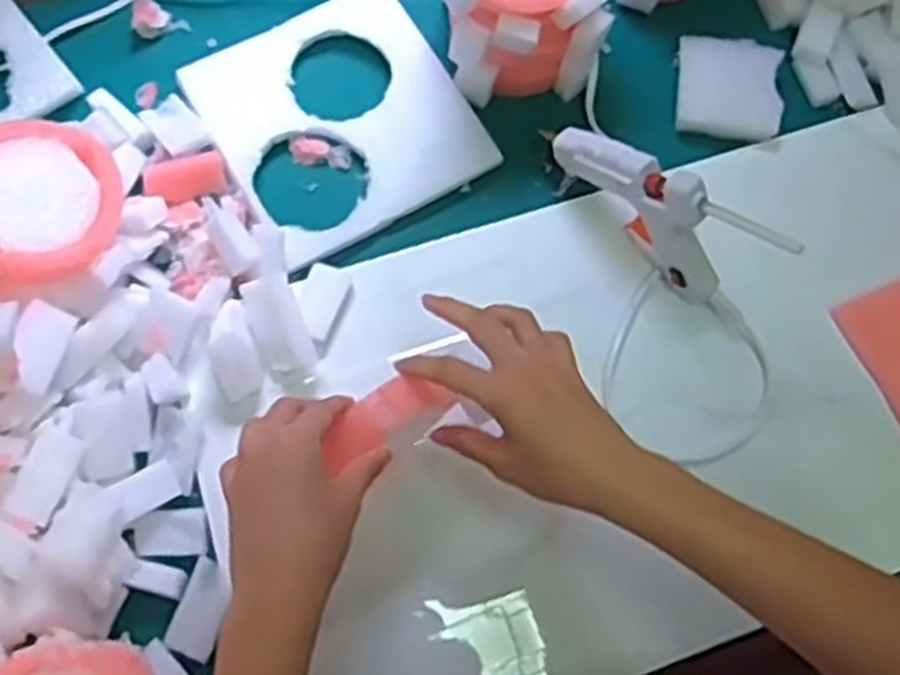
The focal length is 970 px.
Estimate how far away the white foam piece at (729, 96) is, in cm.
73.0
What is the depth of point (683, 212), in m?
0.625
